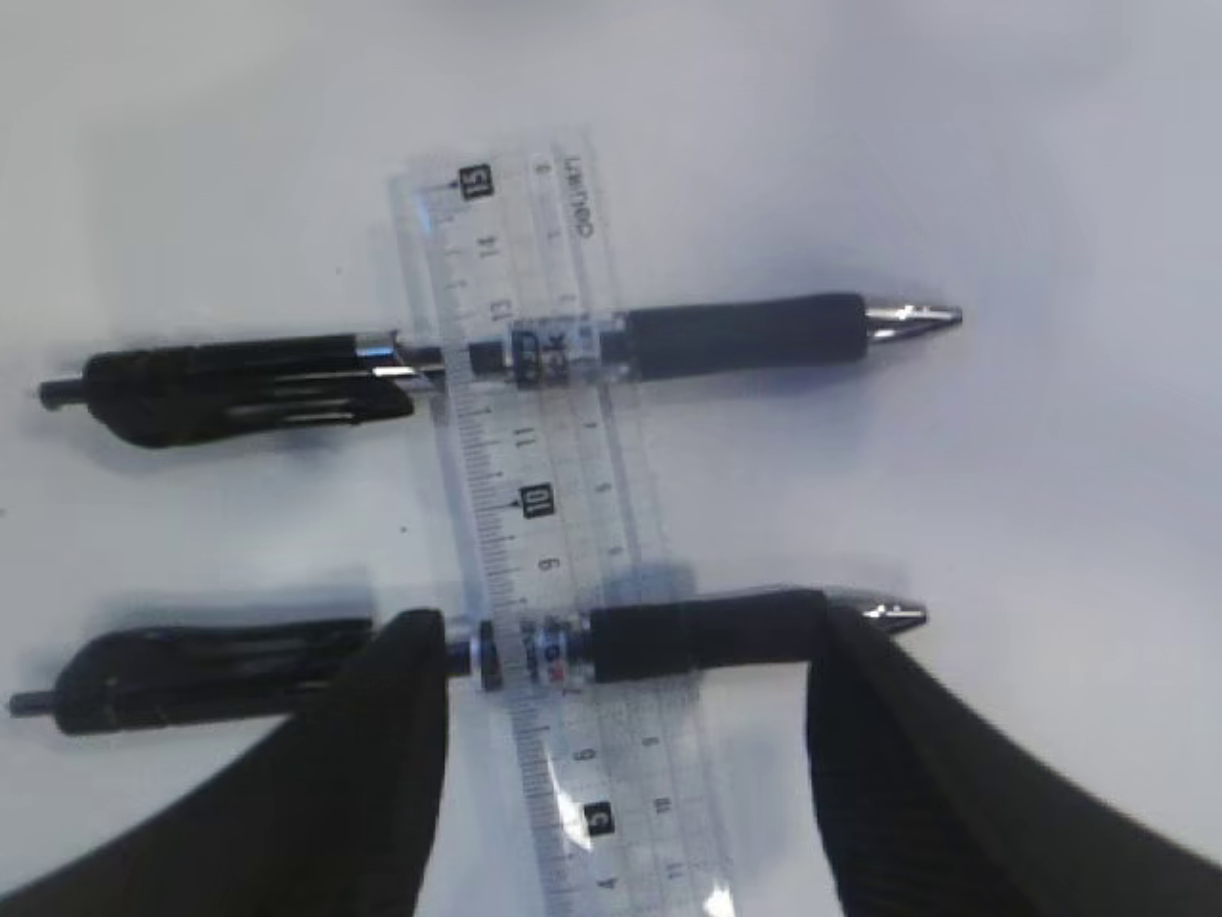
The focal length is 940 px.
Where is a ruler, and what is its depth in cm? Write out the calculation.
Location: (503, 230)
Edge pixels: (471, 558), (657, 522)
Size in the image = √((657 − 471)² + (558 − 522)²) = 189 px
Real size ≈ 3.2 cm
Depth = focal length × real size ÷ size in the image = 940 × 3.2 ÷ 189 = 15.9 cm
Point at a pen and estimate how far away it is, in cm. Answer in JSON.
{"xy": [172, 396], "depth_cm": 14.8}
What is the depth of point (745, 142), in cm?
15.5
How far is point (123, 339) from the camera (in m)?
0.156
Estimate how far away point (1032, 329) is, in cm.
15.6
